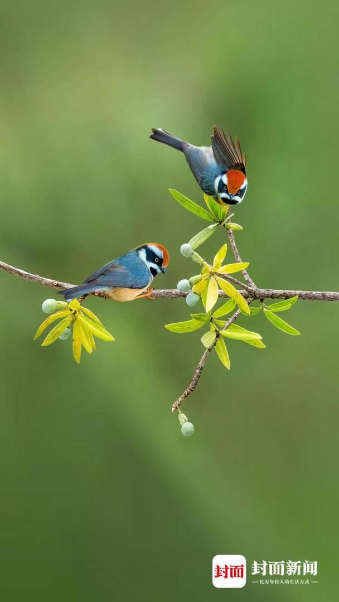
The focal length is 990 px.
Operator: I need the width of the bird @ 125,275.
Robot: 0.039m wide.
Operator: Tell me the actual length of the bird @ 125,275.
Robot: close to 0.098m
Operator: distance from the bird @ 125,275 to the upside-down bird @ 213,164?
Robot: It's about 0.158m.
Operator: wondering how long the upside-down bird @ 213,164 is
Robot: Roughly 0.106m.
